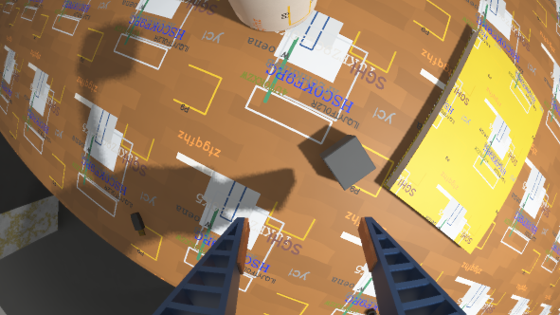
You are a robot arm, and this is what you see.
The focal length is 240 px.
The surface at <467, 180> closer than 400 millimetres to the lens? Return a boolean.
True
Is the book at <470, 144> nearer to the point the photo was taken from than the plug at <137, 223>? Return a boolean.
True
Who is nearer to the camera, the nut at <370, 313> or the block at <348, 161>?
The block
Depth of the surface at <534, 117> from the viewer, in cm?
15.7 centimetres
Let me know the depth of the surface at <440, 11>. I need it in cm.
17.0 centimetres
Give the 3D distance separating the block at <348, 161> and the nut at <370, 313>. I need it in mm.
179 millimetres
